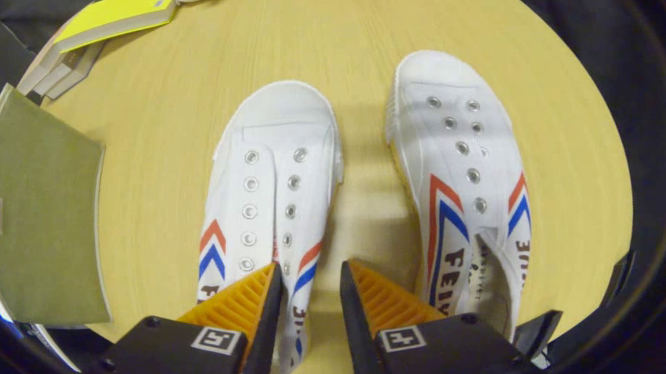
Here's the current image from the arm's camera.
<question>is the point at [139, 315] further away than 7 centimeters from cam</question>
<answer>Yes</answer>
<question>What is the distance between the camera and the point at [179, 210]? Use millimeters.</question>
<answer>189 millimeters</answer>
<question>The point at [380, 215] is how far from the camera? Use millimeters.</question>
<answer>166 millimeters</answer>
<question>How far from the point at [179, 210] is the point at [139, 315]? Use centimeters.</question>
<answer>15.4 centimeters</answer>
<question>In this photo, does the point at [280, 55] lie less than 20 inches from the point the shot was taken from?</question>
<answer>Yes</answer>
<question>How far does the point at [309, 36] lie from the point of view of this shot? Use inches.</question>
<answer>8.7 inches</answer>
